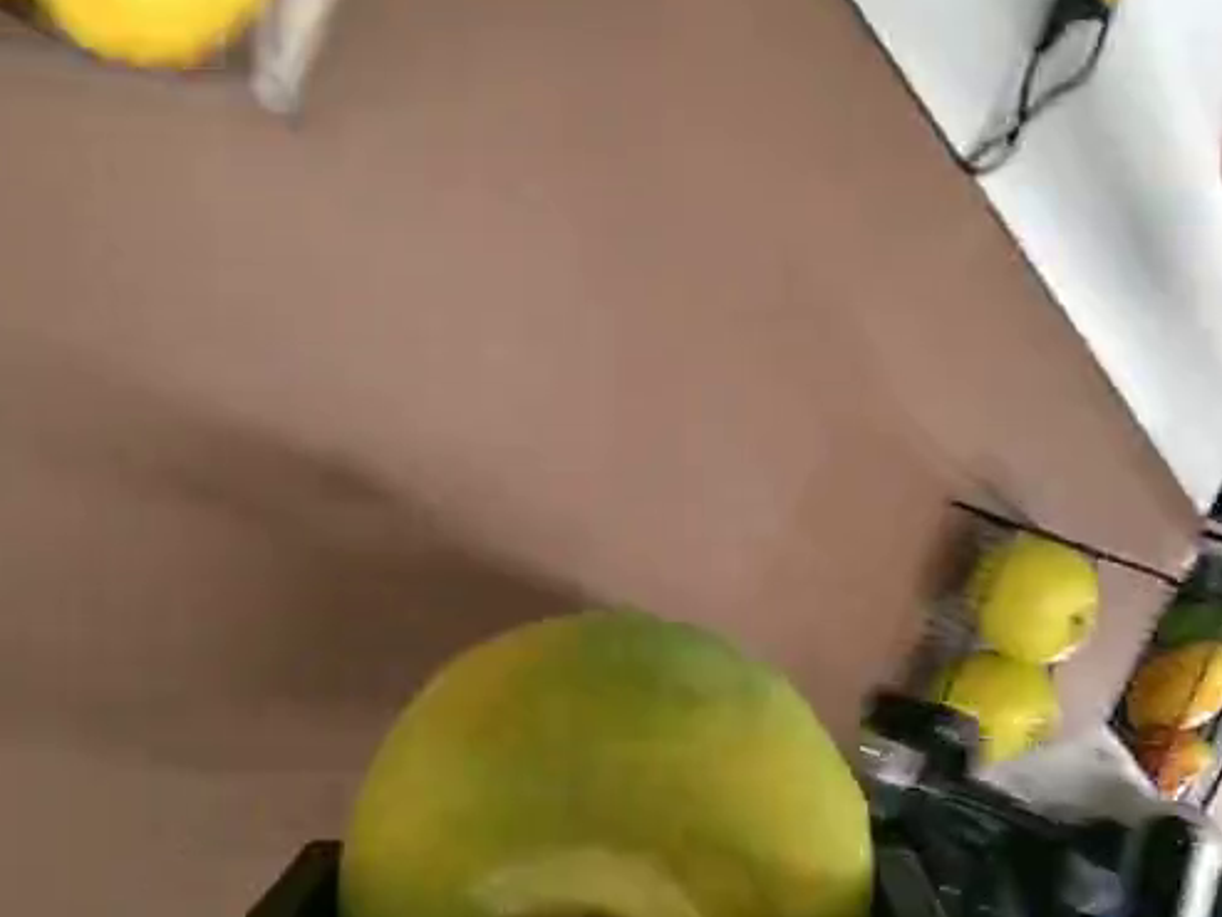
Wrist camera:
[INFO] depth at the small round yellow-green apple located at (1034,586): 0.813 m.
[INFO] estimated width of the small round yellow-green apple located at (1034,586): 0.107 m.
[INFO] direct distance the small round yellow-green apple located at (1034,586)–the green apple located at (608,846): 0.763 m.
